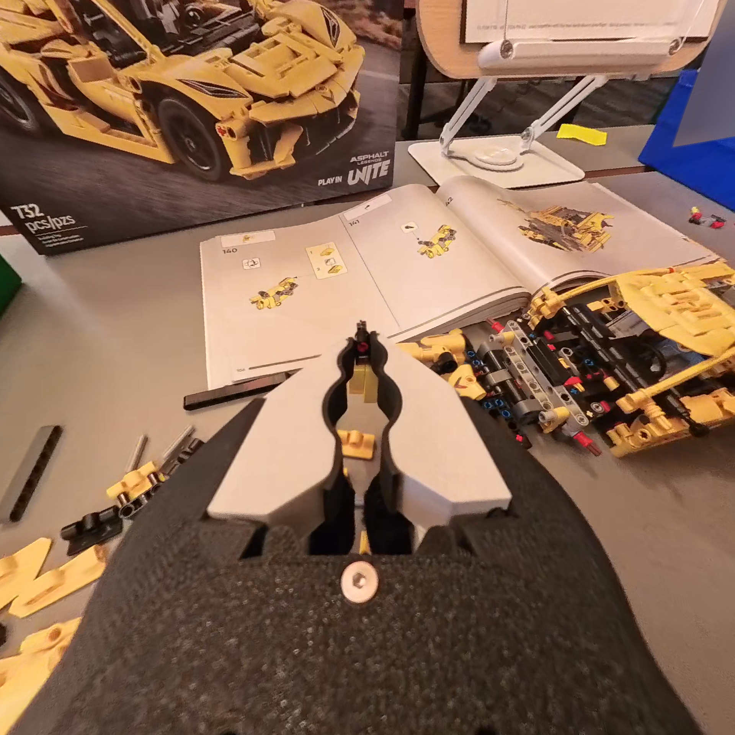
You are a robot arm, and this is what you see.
How much farther from the viewer is the surface at (x=20, y=28) than the surface at (x=412, y=618)? Reply in plain English.

The camera's distance to the surface at (x=20, y=28) is greater than its distance to the surface at (x=412, y=618) by 0.159 metres.

Could you work out the distance between the surface at (x=20, y=28) and the surface at (x=412, y=618)? Reply in plain English.

Between the surface at (x=20, y=28) and the surface at (x=412, y=618), the distance is 0.387 metres.

What's the depth of the surface at (x=575, y=448) in this frame? Reply in plain English.

The z-distance from the camera to the surface at (x=575, y=448) is 0.201 metres.

Which is nearer to us in this shot, the surface at (x=526, y=81) or the surface at (x=86, y=507)? Reply in plain English.

Of the surface at (x=526, y=81) and the surface at (x=86, y=507), the camera is closer to the surface at (x=86, y=507).

